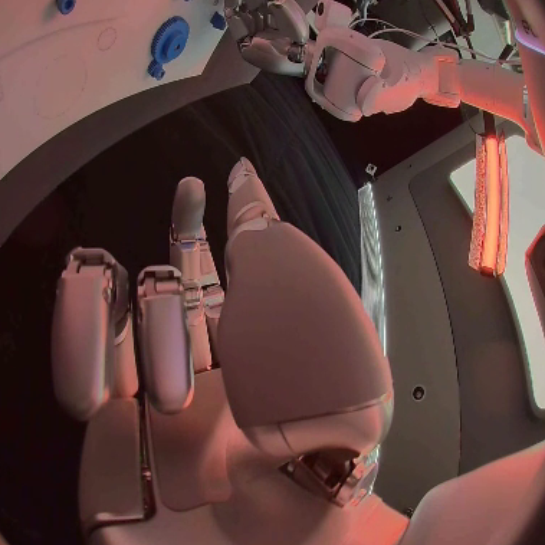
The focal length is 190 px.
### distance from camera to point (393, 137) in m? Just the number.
2.4

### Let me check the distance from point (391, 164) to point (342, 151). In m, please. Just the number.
0.8

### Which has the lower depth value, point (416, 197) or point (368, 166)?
point (416, 197)

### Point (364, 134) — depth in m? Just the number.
2.5

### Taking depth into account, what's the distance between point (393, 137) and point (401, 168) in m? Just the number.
0.4

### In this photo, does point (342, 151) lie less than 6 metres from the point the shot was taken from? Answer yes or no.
Yes.

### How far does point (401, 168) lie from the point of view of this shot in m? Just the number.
2.4

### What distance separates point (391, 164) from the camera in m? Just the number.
2.6

